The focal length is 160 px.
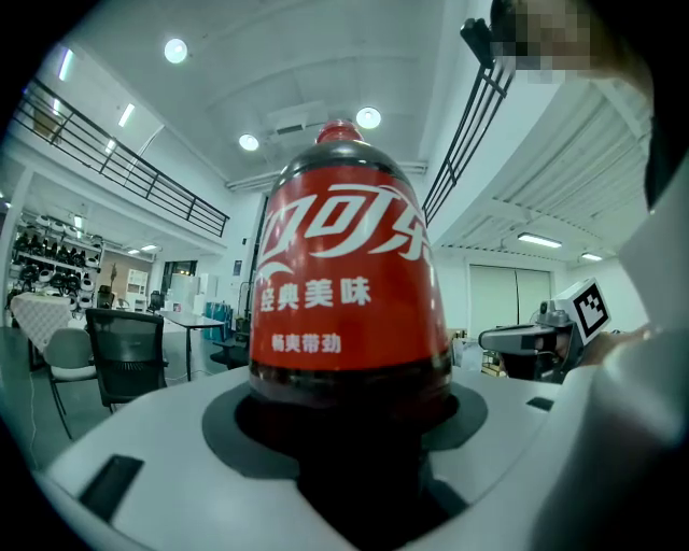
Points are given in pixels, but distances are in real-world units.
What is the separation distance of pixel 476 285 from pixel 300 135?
5.504m

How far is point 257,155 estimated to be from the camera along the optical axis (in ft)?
11.403

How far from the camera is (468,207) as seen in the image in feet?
5.279

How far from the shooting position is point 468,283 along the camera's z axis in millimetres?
3287

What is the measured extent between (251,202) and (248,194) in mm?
418

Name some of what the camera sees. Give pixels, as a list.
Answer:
- bottle (345,280)

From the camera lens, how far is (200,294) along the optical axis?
3.535m

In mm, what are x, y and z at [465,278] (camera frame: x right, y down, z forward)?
(2806, 9, 3343)

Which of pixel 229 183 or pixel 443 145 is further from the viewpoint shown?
pixel 229 183

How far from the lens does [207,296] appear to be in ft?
11.728

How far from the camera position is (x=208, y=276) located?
12.120 feet

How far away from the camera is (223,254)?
402.9 centimetres

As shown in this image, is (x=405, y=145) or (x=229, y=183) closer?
(x=405, y=145)

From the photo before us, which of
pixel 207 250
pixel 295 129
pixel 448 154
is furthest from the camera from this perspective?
pixel 207 250

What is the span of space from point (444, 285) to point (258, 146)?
225.40 inches

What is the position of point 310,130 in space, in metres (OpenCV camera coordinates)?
(-0.835, -3.425, 2.971)

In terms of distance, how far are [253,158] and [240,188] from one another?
1.110 meters

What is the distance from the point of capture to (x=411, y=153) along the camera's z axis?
331.9 cm
